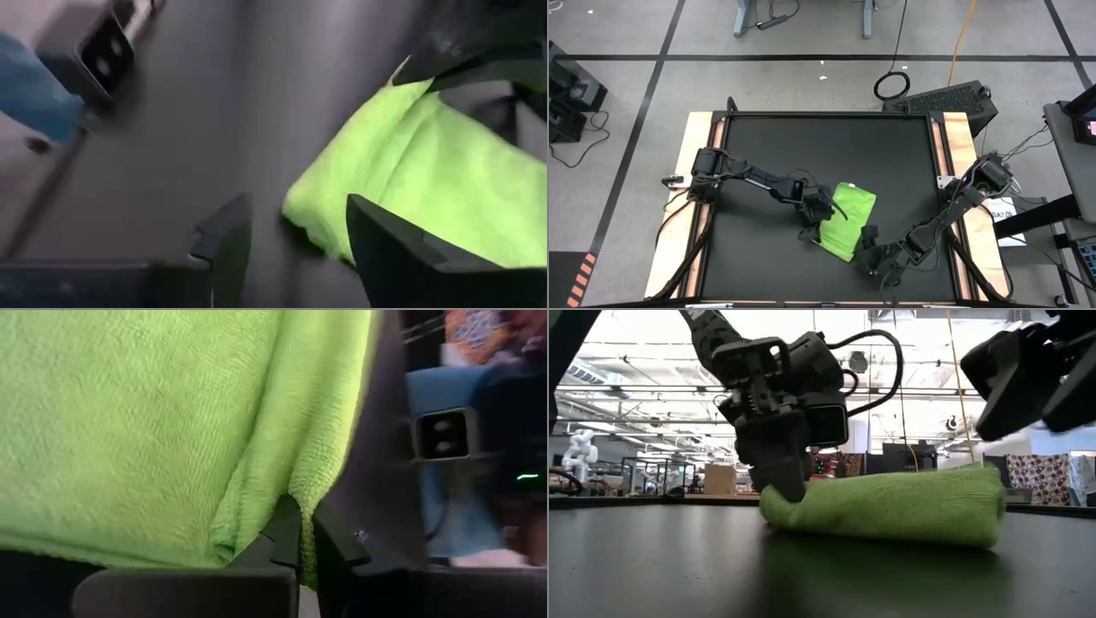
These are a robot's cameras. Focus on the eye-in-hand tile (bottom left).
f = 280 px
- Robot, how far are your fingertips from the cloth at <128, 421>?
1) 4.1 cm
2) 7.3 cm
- 2)
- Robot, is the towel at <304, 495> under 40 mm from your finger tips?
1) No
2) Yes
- 2)
